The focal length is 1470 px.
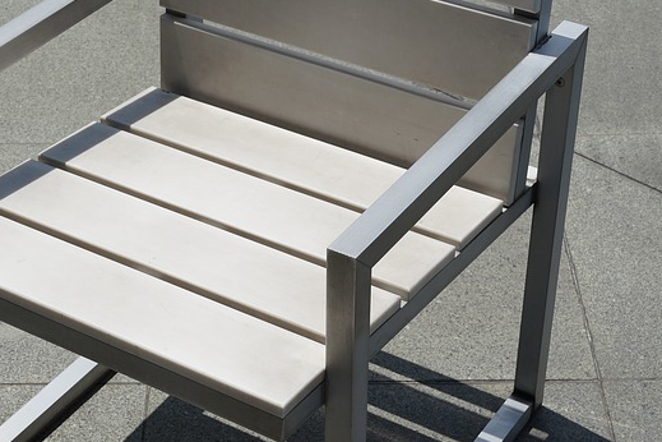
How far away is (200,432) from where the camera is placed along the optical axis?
3.34m

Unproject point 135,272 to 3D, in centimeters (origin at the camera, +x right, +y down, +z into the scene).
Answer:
(-36, 9, 269)

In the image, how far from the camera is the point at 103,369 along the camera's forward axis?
11.2 ft

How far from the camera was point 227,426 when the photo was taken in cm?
336

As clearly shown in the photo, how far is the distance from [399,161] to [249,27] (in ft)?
1.44

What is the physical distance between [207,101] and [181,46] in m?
0.14

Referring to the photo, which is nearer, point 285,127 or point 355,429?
point 355,429

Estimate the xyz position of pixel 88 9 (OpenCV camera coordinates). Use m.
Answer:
(-0.49, -0.43, 3.00)

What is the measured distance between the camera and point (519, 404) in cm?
337

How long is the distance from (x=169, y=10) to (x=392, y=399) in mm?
1025

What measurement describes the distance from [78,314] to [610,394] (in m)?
1.42

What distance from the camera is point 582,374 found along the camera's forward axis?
3494 millimetres

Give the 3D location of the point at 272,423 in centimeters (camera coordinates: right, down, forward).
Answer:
(-10, 33, 239)

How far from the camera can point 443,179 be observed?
251cm

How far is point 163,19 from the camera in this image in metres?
3.24

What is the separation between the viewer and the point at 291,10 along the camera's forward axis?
308cm

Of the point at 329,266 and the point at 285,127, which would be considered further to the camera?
the point at 285,127

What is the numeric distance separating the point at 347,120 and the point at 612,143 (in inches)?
56.5

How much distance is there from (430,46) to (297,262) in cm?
52

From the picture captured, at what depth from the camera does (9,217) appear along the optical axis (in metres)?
2.84
